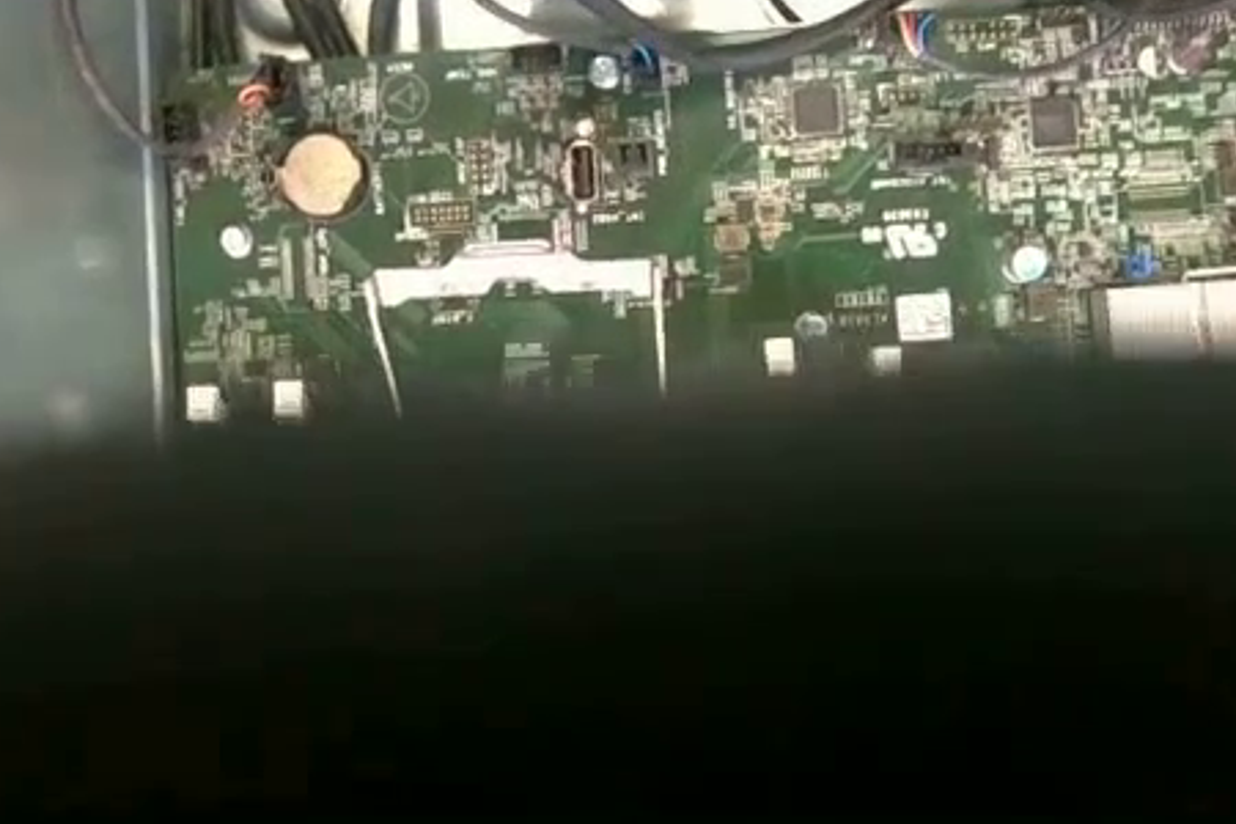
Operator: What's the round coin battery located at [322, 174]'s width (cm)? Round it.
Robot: 2 cm
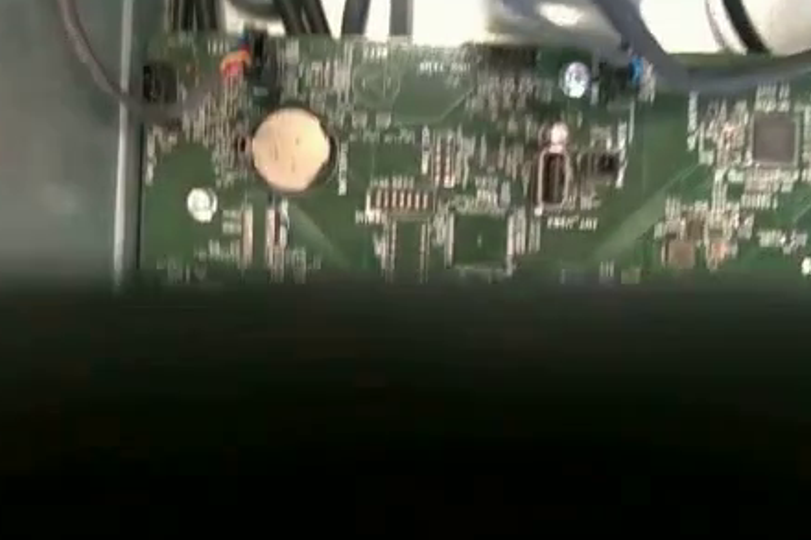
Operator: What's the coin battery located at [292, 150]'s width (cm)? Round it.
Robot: 2 cm
